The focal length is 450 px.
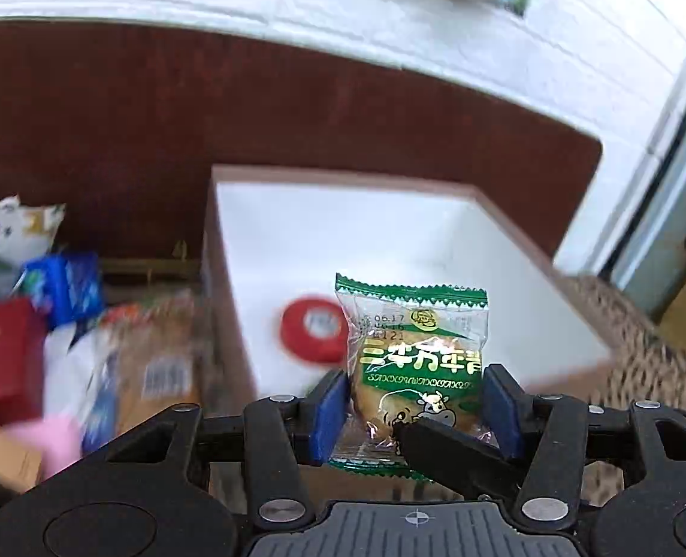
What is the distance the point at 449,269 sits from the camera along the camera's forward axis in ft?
1.775

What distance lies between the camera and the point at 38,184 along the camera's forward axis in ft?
1.053

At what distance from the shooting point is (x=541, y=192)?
1.778ft

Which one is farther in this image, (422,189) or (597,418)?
(422,189)

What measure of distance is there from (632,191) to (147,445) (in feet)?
2.823

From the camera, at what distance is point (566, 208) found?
1.897 feet

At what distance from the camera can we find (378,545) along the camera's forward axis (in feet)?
0.179

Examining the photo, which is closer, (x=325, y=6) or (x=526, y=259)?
(x=325, y=6)

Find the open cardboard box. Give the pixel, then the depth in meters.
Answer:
(552,285), 0.385 meters

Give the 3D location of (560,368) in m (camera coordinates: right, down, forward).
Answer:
(0.200, 0.086, 0.375)

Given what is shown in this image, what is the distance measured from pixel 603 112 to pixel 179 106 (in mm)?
577

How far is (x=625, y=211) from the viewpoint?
714mm

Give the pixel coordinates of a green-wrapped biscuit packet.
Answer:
[417,363]

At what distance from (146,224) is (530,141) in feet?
1.420

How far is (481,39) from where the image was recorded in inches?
16.56

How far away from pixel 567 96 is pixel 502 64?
13.4 centimetres

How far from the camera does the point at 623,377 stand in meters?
0.471

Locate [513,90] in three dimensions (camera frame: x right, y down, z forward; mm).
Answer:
(200, -229, 479)

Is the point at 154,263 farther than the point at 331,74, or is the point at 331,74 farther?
the point at 154,263
